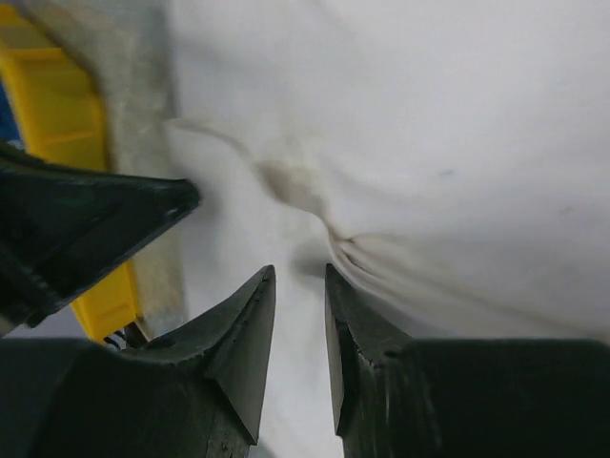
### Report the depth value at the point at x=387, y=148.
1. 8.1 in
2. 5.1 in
2

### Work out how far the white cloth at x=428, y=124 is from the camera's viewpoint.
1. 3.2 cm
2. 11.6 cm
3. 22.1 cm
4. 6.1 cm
2

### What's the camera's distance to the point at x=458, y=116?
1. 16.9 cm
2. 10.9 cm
2

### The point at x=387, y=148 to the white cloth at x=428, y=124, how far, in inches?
0.7 in

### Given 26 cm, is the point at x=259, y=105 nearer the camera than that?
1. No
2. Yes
2

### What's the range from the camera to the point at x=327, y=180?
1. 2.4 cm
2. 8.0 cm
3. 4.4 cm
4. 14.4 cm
4

